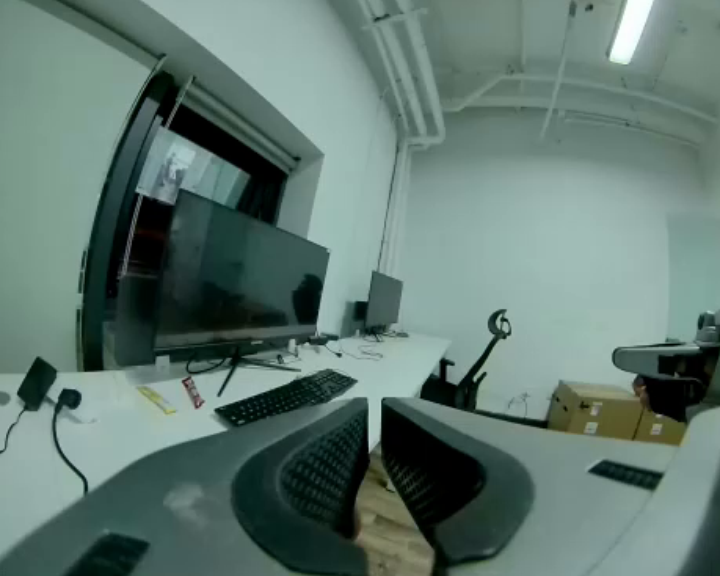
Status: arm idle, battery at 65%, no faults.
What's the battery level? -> The battery is at 65%.
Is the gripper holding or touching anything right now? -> No, nothing between the fingers.
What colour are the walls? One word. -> White
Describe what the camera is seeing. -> An office with monitors and a keyboard on a long white desk by a window, an office chair and cardboard boxes further back, and dark gripper fingers in the foreground.
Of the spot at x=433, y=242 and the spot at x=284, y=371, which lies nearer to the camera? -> The spot at x=284, y=371.
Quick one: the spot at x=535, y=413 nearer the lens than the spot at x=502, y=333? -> Nope.
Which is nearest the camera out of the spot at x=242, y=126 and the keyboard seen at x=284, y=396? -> The keyboard seen at x=284, y=396.
